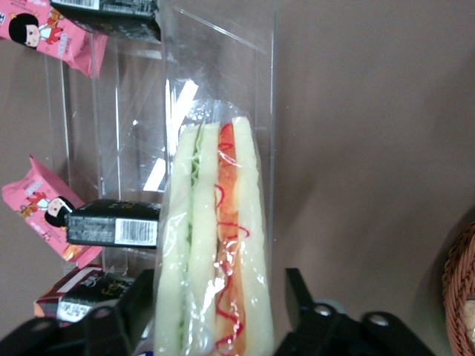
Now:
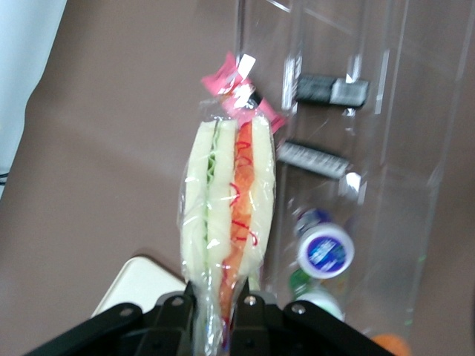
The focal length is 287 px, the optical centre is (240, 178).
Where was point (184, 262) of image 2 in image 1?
moved
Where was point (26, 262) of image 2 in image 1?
out of view
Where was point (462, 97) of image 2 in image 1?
[332, 185]
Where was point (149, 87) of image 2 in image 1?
out of view
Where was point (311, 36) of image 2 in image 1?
[151, 122]
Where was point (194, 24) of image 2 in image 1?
[10, 111]
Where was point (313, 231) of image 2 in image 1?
out of view
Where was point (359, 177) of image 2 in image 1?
hidden
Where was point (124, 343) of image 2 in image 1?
on the gripper
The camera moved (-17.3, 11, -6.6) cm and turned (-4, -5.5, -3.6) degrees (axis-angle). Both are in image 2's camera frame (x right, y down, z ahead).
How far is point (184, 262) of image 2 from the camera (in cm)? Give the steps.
Same point in image 1: it moved, so can't triangulate
Depth by eye ≈ 15.4 cm
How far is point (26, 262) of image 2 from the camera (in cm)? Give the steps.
Same point in image 1: out of view, so can't triangulate
Depth by eye ≈ 55.3 cm
